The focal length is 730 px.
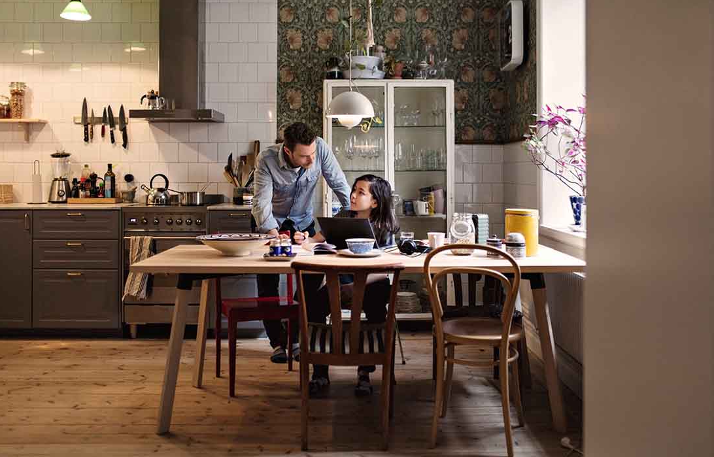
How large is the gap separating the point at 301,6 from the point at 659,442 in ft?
18.7

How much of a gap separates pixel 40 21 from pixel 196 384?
143 inches

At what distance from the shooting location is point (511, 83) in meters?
5.76

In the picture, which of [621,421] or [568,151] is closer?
[621,421]

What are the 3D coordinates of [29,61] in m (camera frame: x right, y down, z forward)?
(-2.70, -1.38, 6.04)

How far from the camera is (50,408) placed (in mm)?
3762

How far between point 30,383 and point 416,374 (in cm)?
227

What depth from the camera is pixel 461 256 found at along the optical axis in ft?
12.1

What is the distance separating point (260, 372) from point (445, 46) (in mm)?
3109

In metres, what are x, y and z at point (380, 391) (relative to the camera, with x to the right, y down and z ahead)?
(0.13, 0.91, 4.07)

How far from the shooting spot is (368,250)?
3.63 m

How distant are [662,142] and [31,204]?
18.6 ft

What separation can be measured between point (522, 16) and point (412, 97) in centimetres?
102

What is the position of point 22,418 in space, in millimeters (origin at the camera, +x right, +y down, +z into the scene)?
(-1653, 937, 3616)

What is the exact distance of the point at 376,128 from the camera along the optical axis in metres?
5.69

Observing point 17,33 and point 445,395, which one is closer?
point 445,395

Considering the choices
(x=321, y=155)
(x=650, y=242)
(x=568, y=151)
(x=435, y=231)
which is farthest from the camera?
(x=435, y=231)

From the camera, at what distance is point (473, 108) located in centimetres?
599

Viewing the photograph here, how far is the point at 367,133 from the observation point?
5695 millimetres

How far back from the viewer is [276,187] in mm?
4723

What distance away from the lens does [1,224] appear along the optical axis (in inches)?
215

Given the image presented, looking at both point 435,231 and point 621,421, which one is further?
point 435,231

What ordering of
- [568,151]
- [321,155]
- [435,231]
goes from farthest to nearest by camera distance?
[435,231]
[321,155]
[568,151]
